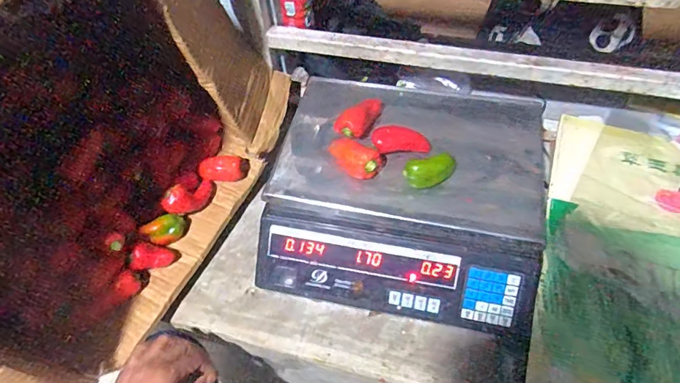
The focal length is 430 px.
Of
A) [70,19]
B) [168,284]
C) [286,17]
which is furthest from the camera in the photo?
[286,17]

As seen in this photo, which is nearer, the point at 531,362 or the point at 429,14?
the point at 531,362

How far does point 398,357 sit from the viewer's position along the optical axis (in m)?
0.529

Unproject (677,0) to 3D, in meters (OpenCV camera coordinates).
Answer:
(0.376, -0.213, 0.484)

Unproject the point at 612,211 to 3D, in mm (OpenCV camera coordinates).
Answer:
(374, 28, 597)

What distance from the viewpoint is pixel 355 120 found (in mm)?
568

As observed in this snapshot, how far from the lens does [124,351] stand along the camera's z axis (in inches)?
20.33

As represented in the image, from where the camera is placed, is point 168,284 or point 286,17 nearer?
point 168,284

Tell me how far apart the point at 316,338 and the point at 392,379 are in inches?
4.18

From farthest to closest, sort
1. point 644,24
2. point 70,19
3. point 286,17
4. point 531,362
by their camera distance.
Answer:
point 644,24 → point 286,17 → point 531,362 → point 70,19

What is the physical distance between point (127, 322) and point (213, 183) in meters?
0.220

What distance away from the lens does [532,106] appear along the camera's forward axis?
22.65 inches

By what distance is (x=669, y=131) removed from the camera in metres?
0.657

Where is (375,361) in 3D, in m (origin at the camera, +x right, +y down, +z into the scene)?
(0.043, 0.206, 0.528)

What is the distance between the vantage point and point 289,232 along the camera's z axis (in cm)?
55.2

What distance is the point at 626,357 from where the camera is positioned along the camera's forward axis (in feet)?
1.621

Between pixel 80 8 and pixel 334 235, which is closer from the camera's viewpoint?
pixel 80 8

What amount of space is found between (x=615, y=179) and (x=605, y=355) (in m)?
0.257

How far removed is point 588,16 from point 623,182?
1.387 feet

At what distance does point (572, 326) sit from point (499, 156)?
0.715 feet

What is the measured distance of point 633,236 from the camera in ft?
1.892

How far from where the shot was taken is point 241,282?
0.597 m

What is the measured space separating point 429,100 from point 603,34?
1.673 ft
